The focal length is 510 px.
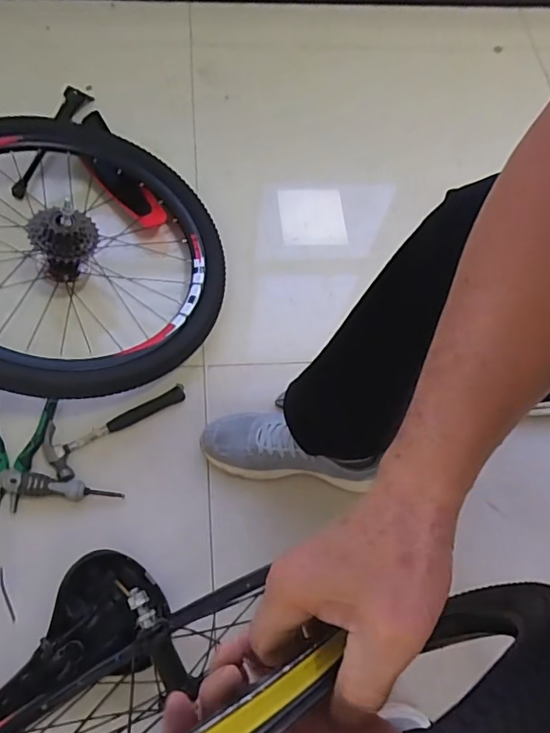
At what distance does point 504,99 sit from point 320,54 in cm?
53.2

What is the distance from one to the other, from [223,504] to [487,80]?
1.250 m

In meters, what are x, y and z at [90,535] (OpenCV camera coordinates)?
(-0.261, 0.240, 0.674)

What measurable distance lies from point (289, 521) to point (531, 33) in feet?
4.149

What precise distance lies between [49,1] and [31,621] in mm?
1140

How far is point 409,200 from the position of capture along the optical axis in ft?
5.108

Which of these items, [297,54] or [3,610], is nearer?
[3,610]

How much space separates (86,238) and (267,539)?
52.4cm

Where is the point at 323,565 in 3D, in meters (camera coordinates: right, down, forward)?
(0.023, 0.100, 0.247)

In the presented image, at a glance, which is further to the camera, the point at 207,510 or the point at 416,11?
the point at 416,11

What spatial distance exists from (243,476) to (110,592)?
249 millimetres

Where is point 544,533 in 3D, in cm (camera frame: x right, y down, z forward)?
(41.2, 26.3, 79.9)

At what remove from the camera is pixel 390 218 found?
156.7 cm

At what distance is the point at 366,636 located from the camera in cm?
22.7

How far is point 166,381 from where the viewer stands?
801 mm

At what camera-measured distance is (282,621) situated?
25.0 centimetres

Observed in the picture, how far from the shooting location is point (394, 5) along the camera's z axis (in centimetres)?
120.4

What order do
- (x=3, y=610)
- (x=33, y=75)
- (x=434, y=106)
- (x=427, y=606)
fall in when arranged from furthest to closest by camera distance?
(x=434, y=106) > (x=33, y=75) > (x=3, y=610) > (x=427, y=606)

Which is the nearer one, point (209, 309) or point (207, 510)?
point (207, 510)

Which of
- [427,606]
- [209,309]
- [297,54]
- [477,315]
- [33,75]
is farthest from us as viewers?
[297,54]

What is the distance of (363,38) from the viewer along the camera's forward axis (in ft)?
3.959

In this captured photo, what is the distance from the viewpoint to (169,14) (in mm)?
1140

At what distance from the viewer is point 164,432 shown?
774mm
